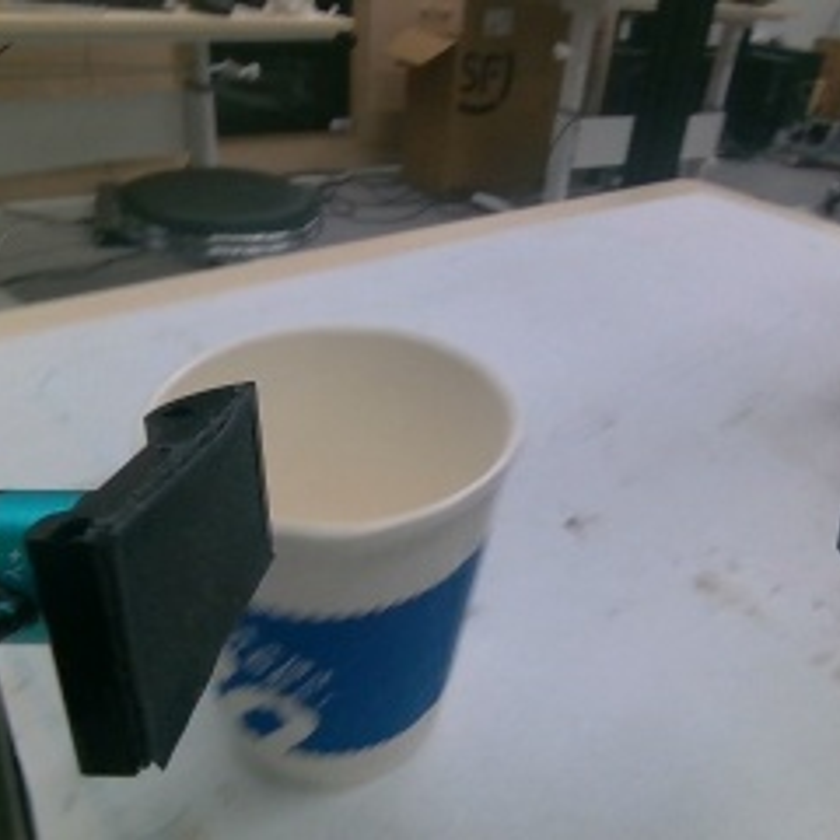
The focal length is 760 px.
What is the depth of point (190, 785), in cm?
18.2
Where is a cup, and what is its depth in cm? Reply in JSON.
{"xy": [386, 411], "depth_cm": 19.1}
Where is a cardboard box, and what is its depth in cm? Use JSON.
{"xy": [484, 75], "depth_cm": 249.6}
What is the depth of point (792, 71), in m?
3.589
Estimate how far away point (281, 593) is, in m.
0.140
